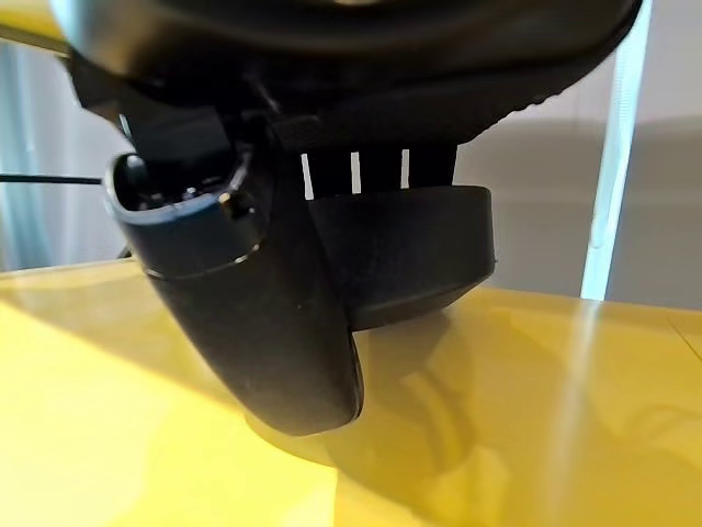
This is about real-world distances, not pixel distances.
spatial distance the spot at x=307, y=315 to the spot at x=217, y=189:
27mm
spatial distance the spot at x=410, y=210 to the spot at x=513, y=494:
88mm
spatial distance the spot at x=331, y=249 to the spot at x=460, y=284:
41mm
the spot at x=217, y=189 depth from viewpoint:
50mm
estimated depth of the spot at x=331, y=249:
77mm
